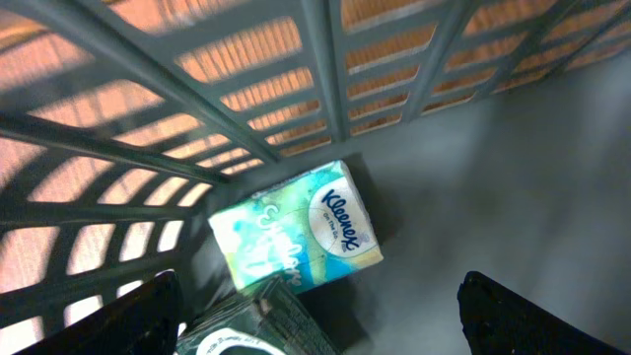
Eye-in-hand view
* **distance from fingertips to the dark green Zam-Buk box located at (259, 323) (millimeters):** 50
